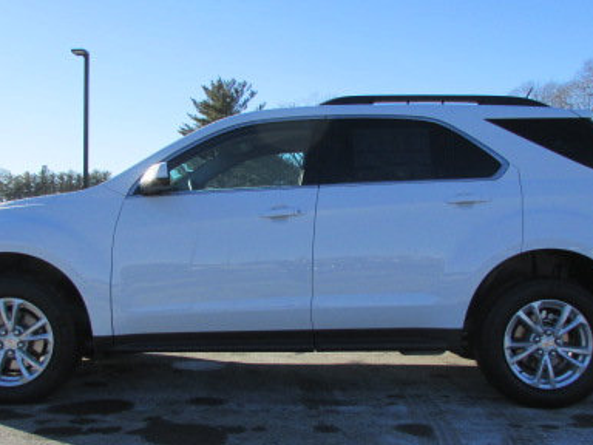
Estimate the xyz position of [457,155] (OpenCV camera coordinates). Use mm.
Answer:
(1085, -451, 4317)

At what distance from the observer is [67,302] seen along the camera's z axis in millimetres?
4272

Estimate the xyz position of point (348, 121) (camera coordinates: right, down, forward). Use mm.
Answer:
(354, -693, 4402)

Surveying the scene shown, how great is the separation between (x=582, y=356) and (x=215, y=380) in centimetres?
266

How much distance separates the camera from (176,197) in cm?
424

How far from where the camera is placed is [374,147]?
4352 mm

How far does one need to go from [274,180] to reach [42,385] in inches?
80.7

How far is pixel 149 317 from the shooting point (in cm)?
412

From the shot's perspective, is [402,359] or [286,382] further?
[402,359]

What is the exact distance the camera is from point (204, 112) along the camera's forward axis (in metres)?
40.6

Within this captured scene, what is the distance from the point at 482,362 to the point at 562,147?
5.02 feet

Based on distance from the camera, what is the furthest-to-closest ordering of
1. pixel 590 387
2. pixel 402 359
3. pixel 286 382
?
pixel 402 359, pixel 286 382, pixel 590 387

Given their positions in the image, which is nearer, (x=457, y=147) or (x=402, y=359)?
(x=457, y=147)

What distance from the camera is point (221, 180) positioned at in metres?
4.33

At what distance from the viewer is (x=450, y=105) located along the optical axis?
4488 millimetres

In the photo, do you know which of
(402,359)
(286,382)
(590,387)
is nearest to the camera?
(590,387)

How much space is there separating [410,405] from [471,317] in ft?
2.38

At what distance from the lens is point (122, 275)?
4.14m

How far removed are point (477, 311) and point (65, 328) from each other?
272 cm

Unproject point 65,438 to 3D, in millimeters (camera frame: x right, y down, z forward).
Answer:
(-1346, 1256, 3705)

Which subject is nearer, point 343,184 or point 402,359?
point 343,184

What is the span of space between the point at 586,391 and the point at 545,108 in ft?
6.32

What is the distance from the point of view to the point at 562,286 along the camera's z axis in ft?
13.5
